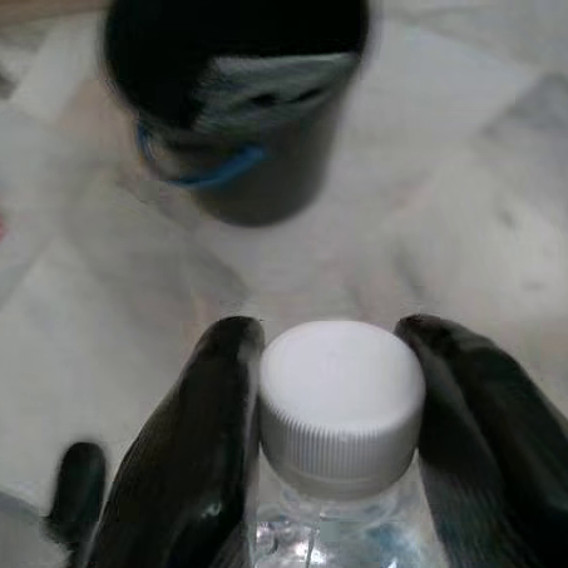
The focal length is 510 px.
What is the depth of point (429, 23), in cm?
86.6
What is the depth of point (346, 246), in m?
0.741
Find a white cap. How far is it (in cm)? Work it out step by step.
Pixel: (341, 381)
Edges: (342, 321), (342, 499)
Size in the image = 499 - 321 = 178 px
Physical size ≈ 3.0 cm
Depth = focal length · physical size / size in the image = 510 · 3.0 / 178 = 8.6 cm
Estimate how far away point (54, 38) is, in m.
0.905
